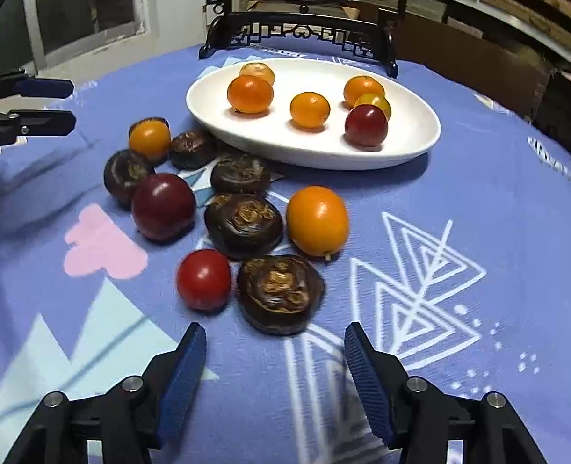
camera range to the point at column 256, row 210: 163 mm
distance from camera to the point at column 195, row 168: 221 mm
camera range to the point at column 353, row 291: 152 mm
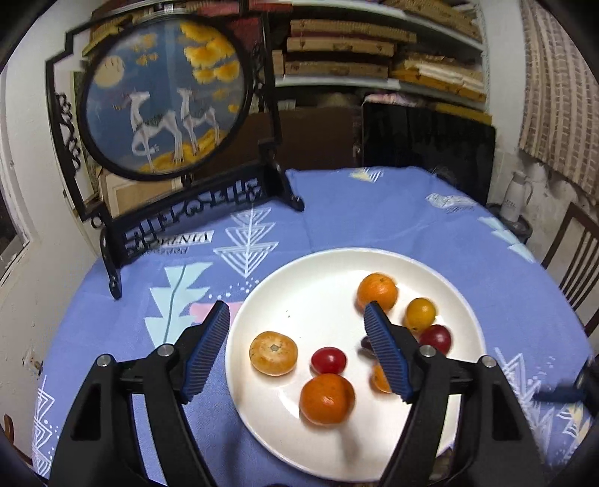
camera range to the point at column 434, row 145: 990 mm
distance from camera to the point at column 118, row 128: 240 mm
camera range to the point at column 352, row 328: 231 mm
